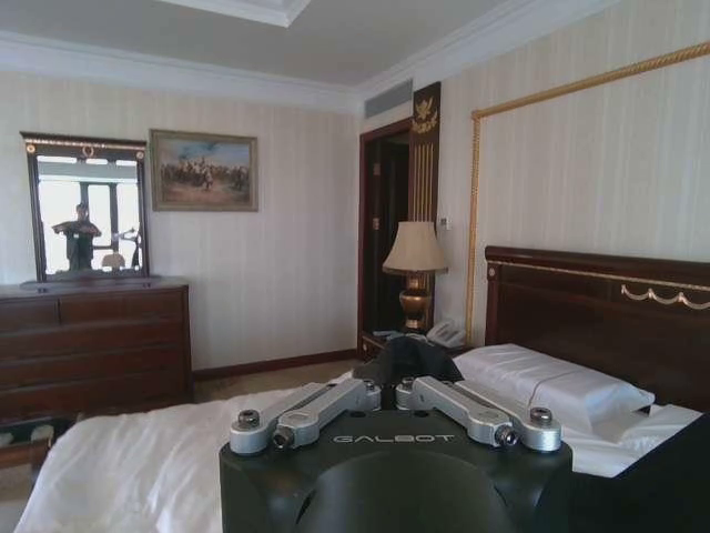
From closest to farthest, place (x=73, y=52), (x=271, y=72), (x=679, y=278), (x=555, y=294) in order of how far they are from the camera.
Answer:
1. (x=679, y=278)
2. (x=555, y=294)
3. (x=73, y=52)
4. (x=271, y=72)

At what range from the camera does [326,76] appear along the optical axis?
11.643ft

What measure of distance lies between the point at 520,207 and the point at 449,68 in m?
1.110

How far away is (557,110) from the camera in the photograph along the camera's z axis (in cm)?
214.5

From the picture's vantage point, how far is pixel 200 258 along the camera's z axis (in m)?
3.486

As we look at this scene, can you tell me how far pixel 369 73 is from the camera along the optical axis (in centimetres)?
348.1

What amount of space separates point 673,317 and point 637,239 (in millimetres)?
348

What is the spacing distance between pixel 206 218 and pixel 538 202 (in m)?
2.457

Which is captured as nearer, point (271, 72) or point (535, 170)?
point (535, 170)

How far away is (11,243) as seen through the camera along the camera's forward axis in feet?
9.532

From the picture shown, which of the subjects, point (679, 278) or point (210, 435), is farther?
point (679, 278)

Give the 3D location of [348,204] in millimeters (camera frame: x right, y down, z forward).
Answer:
(-77, -621, 4031)

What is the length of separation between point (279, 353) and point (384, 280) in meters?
1.149

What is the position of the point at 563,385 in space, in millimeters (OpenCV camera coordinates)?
(844, 465, 1785)

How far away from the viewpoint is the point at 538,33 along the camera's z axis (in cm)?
221.5

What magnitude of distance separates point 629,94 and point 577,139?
0.902 ft

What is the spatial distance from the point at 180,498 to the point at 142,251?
2.536m

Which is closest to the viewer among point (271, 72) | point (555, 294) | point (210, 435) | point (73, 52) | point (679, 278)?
point (210, 435)

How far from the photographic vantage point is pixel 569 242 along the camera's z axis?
6.942 feet

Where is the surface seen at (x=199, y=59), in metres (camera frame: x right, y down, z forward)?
(-1.163, -1.566, 3.193)

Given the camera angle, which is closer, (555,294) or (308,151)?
(555,294)

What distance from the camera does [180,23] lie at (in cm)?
260.2

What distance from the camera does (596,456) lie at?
3.844 feet
